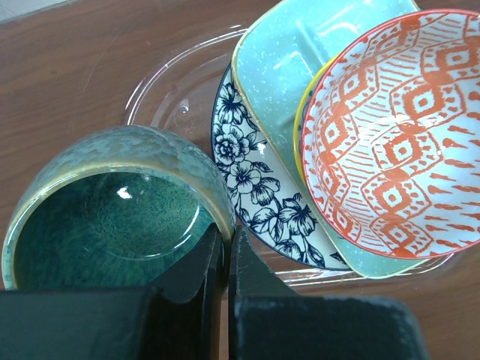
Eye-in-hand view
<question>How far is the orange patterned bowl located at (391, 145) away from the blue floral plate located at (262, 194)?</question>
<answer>0.104 meters.</answer>
